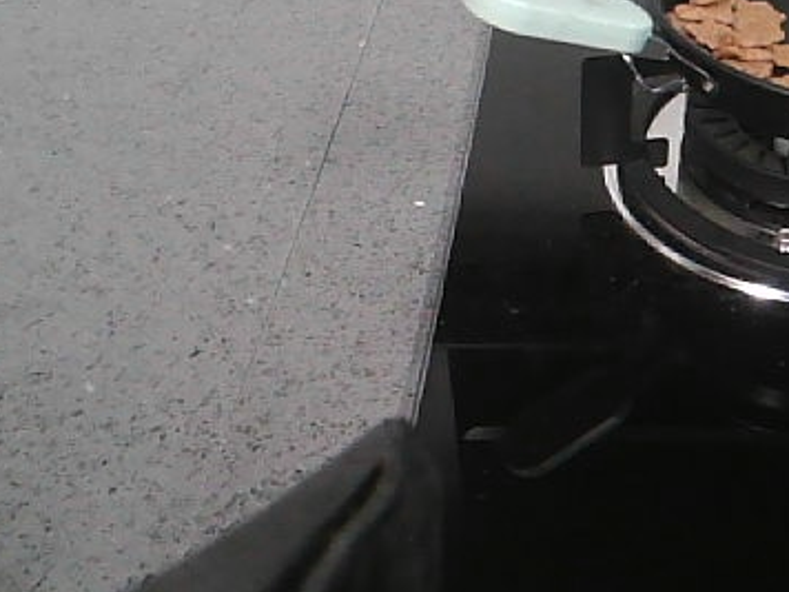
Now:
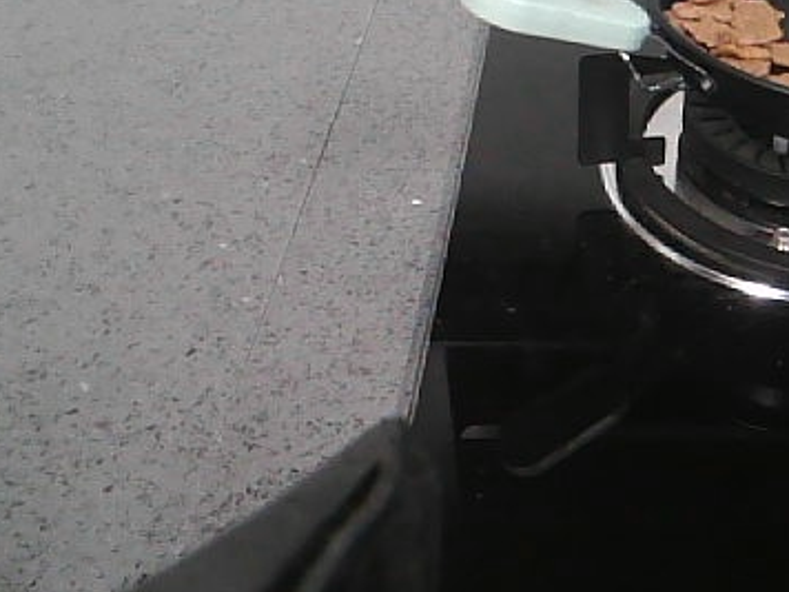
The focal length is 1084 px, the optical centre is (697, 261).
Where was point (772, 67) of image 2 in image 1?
[774, 69]
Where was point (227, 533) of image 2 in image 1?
[229, 534]
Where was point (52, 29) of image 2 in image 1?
[56, 32]
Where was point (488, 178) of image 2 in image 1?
[491, 180]
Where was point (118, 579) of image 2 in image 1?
[123, 580]
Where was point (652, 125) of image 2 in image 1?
[654, 127]
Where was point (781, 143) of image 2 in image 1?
[782, 144]
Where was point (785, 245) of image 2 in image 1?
[787, 246]
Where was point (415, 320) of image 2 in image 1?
[419, 321]
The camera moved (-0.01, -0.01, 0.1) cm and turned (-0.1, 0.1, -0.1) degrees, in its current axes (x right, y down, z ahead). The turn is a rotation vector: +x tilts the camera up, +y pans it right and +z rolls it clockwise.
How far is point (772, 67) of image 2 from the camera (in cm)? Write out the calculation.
In image 1: (774, 69)
Lens distortion: small
Without the rotation = (774, 69) rotated by (0.1, -0.1, 0.1) degrees = (772, 67)
Disparity in x = 772 - 772 = 0 px, too small to triangulate
Estimated depth: about 41.8 cm
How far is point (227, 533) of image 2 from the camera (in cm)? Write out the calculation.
In image 1: (229, 534)
Lens distortion: small
Without the rotation = (229, 534) rotated by (0.1, -0.1, 0.1) degrees = (226, 531)
Disparity in y = 531 - 533 = -2 px, too small to triangulate
Estimated depth: about 8.7 cm
